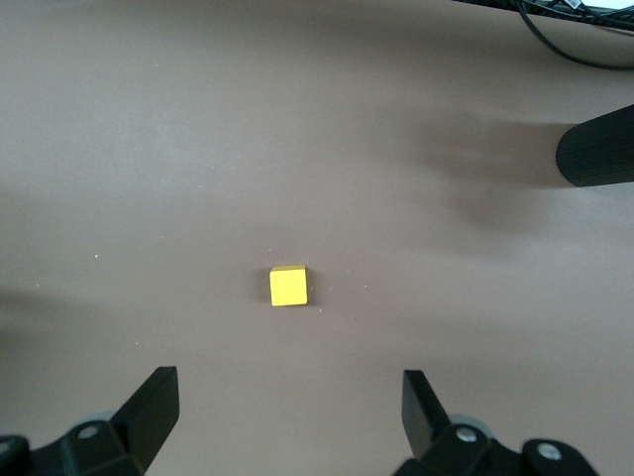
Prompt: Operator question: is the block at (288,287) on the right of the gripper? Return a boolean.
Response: false

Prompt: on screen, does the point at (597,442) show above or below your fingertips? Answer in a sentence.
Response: The point at (597,442) appears below the fingertips in the picture.

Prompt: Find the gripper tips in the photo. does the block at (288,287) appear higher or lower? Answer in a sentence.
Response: In the photo, the block at (288,287) appears higher than the gripper tips.

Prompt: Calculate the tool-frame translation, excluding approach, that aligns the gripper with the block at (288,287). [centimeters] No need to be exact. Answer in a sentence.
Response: In the gripper frame, pointing the fingers straight at the block at (288,287) calls for a shift of 3cm left and 5cm down.

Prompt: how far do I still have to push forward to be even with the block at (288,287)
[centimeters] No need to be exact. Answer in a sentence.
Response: The approach-axis offset between the TCP and the block at (288,287) is 37cm.

